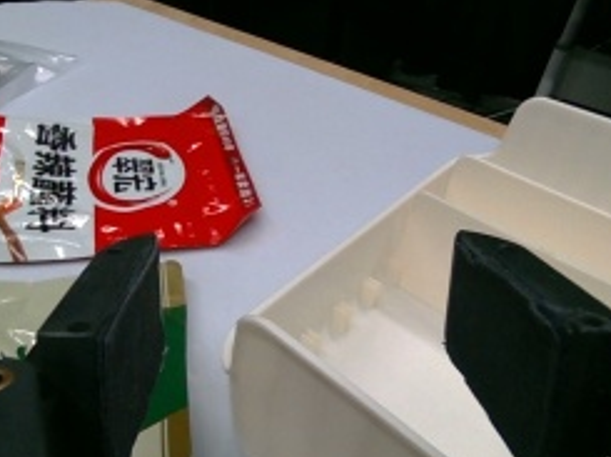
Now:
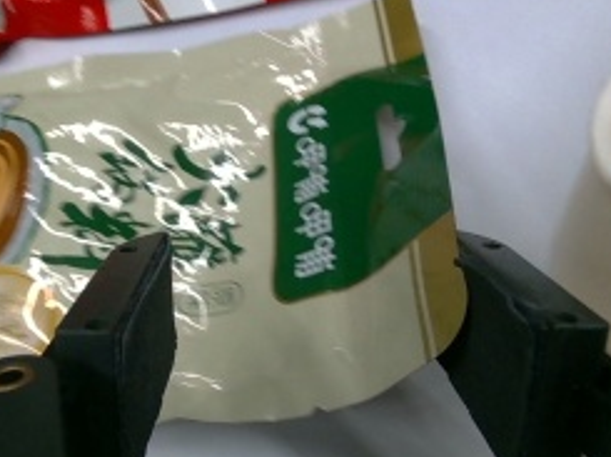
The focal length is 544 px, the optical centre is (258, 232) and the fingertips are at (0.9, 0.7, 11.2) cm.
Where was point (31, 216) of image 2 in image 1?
out of view
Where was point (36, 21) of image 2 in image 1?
out of view
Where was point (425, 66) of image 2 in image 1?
[184, 309]
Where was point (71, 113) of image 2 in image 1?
out of view
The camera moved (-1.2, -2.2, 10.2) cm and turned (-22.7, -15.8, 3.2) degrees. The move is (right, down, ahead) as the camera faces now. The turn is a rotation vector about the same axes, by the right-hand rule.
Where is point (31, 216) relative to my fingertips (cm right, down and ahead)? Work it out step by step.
Same point in image 1: out of view, so can't triangulate
Estimated depth ≈ 14.6 cm
Right of the camera = (x − centre x) × depth / focal length = (31 − 258) × 14.6 / 544 = -6.1 cm
Down from the camera = (y − centre y) × depth / focal length = (216 − 232) × 14.6 / 544 = -0.4 cm
From the fingertips = (right, down, depth) − fingertips = (-6.1, -0.4, 14.6) − (0.9, 0.7, 11.2) = (-7.0, -1.1, 3.4) cm
Between the fingers? no
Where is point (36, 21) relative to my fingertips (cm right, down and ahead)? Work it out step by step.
Same point in image 1: out of view, so can't triangulate
Estimated depth ≈ 20.4 cm
Right of the camera = (x − centre x) × depth / focal length = (36 − 258) × 20.4 / 544 = -8.3 cm
Down from the camera = (y − centre y) × depth / focal length = (21 − 232) × 20.4 / 544 = -7.9 cm
From the fingertips = (right, down, depth) − fingertips = (-8.3, -7.9, 20.4) − (0.9, 0.7, 11.2) = (-9.2, -8.6, 9.2) cm
Between the fingers? no
